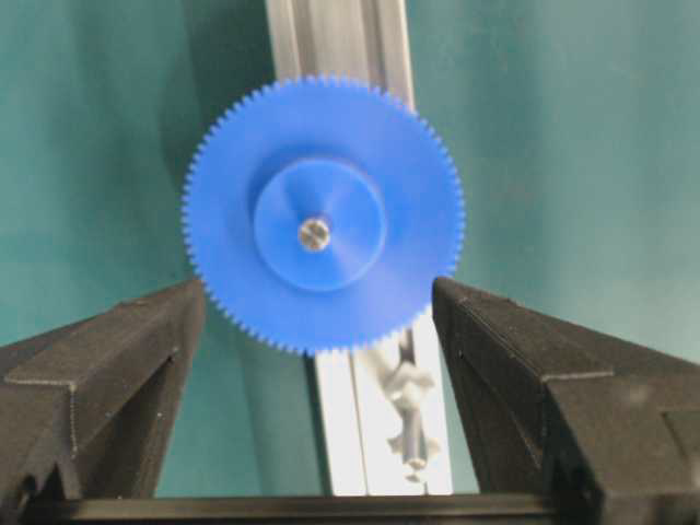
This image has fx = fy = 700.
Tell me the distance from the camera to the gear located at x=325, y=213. approx. 0.299 m
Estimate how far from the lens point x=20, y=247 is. approx. 0.378 m
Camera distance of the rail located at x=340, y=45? approx. 0.318 m
